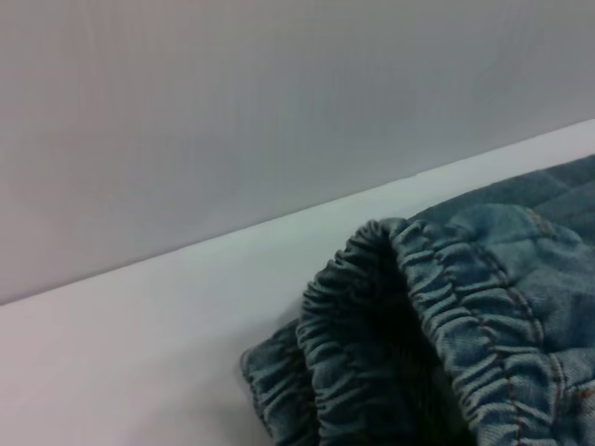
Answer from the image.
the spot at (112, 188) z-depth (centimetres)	26.3
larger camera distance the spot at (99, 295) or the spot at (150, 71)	spot at (99, 295)
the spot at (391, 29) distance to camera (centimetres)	26.6
